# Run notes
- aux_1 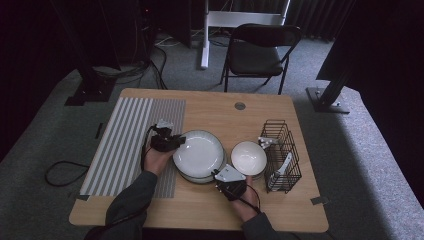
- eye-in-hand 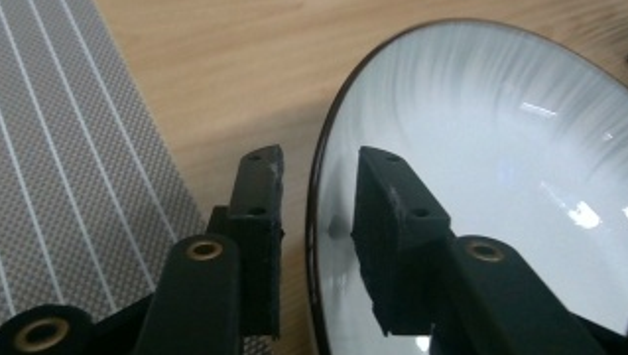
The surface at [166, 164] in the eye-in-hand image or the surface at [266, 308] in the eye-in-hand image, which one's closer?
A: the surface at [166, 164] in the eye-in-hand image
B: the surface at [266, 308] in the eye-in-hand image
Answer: B
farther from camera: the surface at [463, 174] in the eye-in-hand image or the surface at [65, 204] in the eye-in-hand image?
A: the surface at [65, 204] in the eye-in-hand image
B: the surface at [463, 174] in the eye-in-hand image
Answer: B
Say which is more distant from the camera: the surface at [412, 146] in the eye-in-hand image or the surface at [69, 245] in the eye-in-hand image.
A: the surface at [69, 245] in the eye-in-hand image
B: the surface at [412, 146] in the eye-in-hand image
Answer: B
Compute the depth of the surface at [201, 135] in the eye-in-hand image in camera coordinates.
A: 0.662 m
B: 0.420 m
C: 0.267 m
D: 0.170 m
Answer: D
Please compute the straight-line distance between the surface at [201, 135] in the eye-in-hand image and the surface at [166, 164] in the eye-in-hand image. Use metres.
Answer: 0.020 m
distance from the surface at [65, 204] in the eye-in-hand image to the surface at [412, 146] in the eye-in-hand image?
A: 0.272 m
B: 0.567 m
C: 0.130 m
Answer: C
